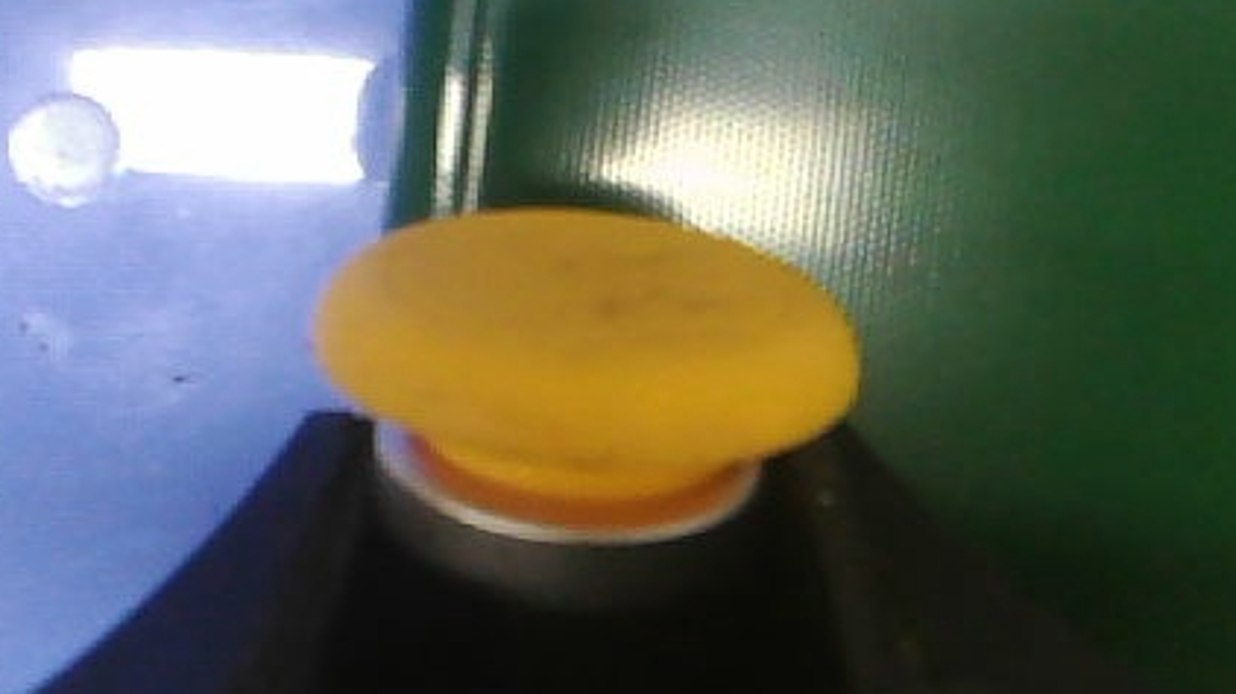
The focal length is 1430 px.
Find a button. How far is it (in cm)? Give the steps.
Position in the image: (584, 338)
Opposite edges: (320, 360), (859, 360)
Apparent span = 859 - 320 = 539 px
Physical span ≈ 4.3 cm
Depth = focal length * physical span / apparent span = 1430 * 4.3 / 539 = 11.4 cm
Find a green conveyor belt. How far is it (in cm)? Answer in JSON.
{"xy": [1035, 390], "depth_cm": 15.7}
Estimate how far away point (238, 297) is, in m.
0.219
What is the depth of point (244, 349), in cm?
21.9
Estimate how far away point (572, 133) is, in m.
0.156
